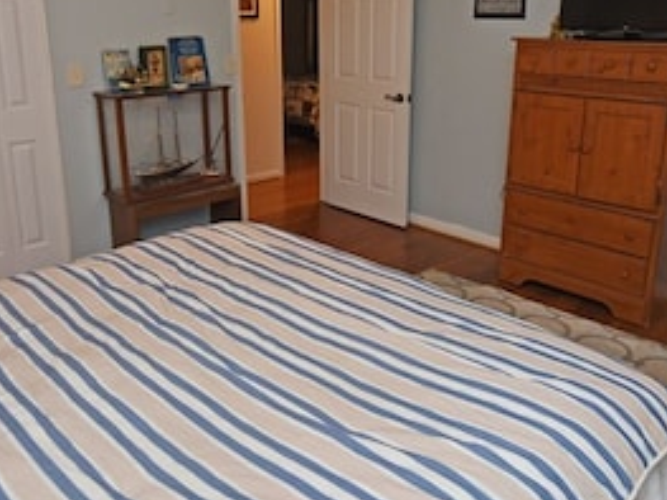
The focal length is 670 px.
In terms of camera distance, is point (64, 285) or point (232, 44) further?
point (232, 44)

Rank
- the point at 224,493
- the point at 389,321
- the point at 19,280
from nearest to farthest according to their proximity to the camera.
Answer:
the point at 224,493 < the point at 389,321 < the point at 19,280

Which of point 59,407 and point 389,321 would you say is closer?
point 59,407

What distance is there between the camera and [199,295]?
2.01 metres

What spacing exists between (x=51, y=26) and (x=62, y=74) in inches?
10.1

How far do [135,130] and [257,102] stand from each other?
1853 mm

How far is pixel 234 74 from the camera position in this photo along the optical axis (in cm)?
422

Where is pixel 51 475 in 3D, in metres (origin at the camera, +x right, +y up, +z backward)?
(-0.52, -0.41, -1.29)

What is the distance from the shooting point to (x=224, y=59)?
4156mm

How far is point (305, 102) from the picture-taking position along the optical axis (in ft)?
23.6

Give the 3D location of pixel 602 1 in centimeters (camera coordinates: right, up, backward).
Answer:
(132, 123, -317)

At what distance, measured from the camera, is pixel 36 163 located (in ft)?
11.7

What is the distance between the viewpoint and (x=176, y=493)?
124 cm

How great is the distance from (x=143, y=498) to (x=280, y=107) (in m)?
4.88

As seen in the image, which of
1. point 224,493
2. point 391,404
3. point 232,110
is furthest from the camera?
point 232,110

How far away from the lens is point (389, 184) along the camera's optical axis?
4663mm

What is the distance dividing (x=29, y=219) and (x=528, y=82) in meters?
2.75

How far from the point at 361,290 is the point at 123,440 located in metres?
0.86

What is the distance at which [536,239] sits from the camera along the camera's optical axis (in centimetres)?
351

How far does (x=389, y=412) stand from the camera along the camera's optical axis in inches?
56.8

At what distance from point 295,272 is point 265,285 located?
13 cm

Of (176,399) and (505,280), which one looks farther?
(505,280)

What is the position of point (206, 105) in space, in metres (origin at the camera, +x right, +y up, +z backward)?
(-0.79, 0.92, -4.09)
